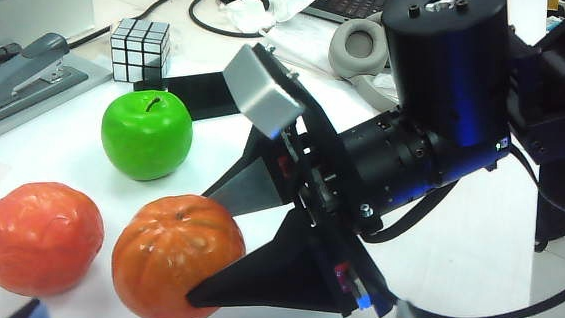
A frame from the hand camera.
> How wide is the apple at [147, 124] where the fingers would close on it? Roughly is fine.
approximately 8 centimeters
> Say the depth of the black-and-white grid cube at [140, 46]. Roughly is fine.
approximately 52 centimeters
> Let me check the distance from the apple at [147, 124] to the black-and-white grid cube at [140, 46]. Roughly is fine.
approximately 17 centimeters
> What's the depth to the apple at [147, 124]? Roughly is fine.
approximately 38 centimeters
